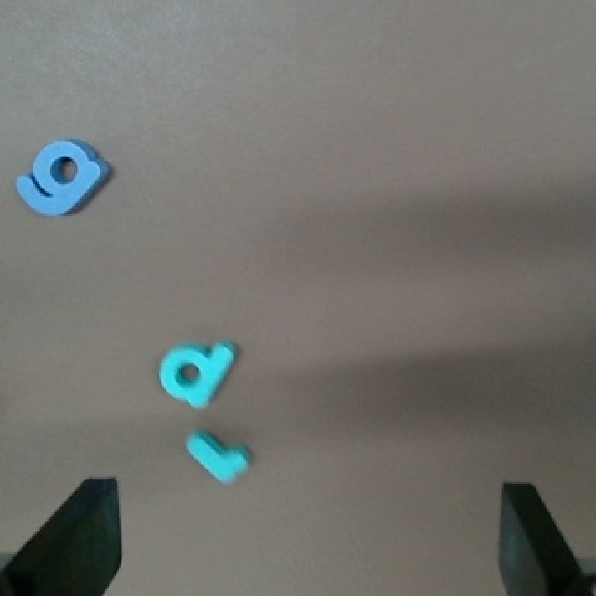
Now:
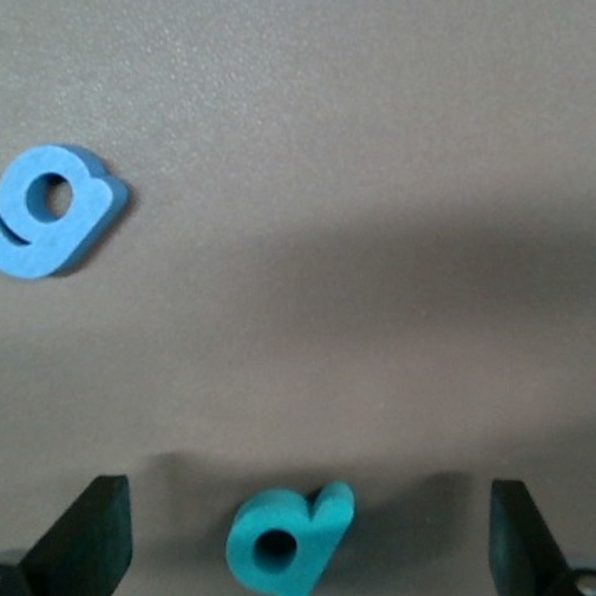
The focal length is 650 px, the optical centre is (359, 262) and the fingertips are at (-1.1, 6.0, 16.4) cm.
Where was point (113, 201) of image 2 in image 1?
[100, 174]
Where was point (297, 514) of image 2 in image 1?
[201, 355]
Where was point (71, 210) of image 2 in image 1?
[76, 178]
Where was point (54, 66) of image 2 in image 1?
[68, 91]
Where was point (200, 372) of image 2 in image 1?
[148, 273]
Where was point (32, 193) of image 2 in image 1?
[54, 167]
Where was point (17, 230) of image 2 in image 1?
[45, 187]
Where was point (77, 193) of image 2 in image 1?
[80, 168]
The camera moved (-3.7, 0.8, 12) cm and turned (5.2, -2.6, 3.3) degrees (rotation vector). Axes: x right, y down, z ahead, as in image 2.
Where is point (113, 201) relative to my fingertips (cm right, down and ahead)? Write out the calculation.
In image 1: (100, 174)
Lens distortion: small
Corrected for the turn = (100, 174) rotated by (-5.2, 2.6, -3.3) degrees = (132, 248)
Disparity in y = 248 − 201 = 47 px
Pixels from centre = 248 − 262 = -14 px
Depth = (focal length × move down − pixels from centre × move ahead) / disparity = (650 × 0.8 − (-14) × 12) / 47 = (520 − (-168)) / 47 = 688 / 47 = 14.6 cm
Right of the camera = (x − centre x) × depth / focal length = (113 − 359) × 14.6 / 650 = -5.5 cm
Down from the camera = (y − centre y) × depth / focal length = (201 − 262) × 14.6 / 650 = -1.4 cm
Offset = (right, down, depth) − fingertips = (-5.5, -1.4, 14.6) − (-1.1, 6.0, 16.4) = (-4.4, -7.4, -1.8) cm
Would closing now pinch that exact spot? no
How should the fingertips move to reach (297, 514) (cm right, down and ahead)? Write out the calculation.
In image 1: (201, 355)
Lens distortion: small
Corrected for the turn = (201, 355) rotated by (-5.2, 2.6, -3.3) degrees = (237, 423)
Disparity in y = 423 − 514 = -91 px
Pixels from centre = 423 − 262 = 161 px
Depth = (focal length × move down − pixels from centre × move ahead) / disparity = (650 × 0.8 − 161 × 12) / (-91) = (520 − 1932) / (-91) = -1412 / (-91) = 15.5 cm
Right of the camera = (x − centre x) × depth / focal length = (297 − 359) × 15.5 / 650 = -1.5 cm
Down from the camera = (y − centre y) × depth / focal length = (514 − 262) × 15.5 / 650 = 6.0 cm
Offset = (right, down, depth) − fingertips = (-1.5, 6.0, 15.5) − (-1.1, 6.0, 16.4) = (-0.4, 0.0, -0.9) cm
Would closing now pinch that exact spot? yes
